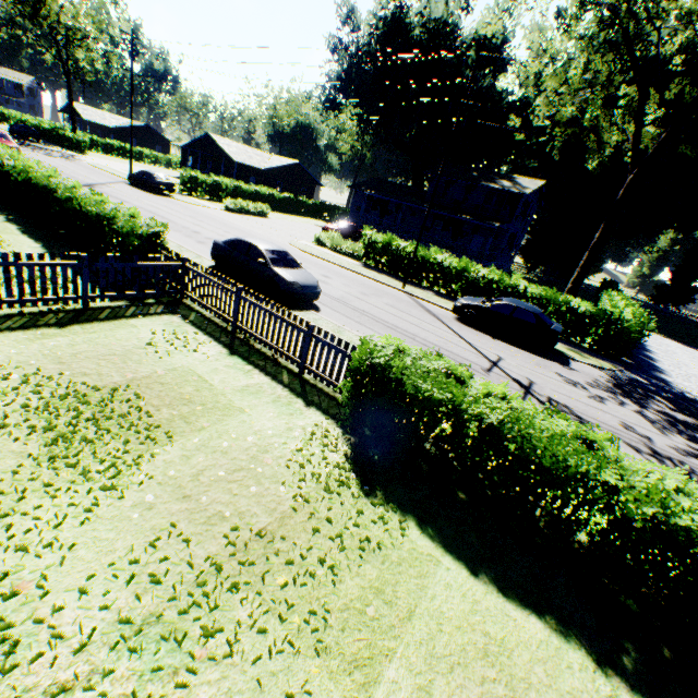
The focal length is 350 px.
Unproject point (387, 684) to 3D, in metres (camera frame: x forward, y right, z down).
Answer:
(3.33, 0.37, 3.20)

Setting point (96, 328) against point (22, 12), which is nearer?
point (96, 328)

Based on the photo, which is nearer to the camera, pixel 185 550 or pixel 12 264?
pixel 185 550

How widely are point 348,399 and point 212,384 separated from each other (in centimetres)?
275

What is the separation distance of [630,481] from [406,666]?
11.9 feet

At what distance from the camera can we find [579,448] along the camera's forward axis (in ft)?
15.4

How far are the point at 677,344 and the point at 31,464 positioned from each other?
4084 centimetres

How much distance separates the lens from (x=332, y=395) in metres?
7.81

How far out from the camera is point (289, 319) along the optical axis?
8.23 metres

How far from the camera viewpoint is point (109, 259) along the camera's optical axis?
8.58 meters

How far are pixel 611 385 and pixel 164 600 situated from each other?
16.1 m

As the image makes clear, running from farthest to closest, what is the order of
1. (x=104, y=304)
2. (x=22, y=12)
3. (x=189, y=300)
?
(x=22, y=12) → (x=189, y=300) → (x=104, y=304)

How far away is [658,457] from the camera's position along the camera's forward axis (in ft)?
30.2

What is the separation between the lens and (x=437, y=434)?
5.65 meters

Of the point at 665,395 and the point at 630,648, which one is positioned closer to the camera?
the point at 630,648

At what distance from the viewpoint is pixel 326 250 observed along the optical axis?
25984 mm

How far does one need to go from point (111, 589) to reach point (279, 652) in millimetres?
1766

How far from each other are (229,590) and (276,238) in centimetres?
2449

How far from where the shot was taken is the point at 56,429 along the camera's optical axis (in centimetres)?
495

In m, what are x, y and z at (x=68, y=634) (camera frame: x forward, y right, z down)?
(3.07, -2.47, 2.51)

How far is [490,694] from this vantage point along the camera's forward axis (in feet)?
11.4

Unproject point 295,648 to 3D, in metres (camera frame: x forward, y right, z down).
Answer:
(3.38, -0.52, 2.90)

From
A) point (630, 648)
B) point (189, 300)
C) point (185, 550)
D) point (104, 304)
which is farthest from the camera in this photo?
point (189, 300)
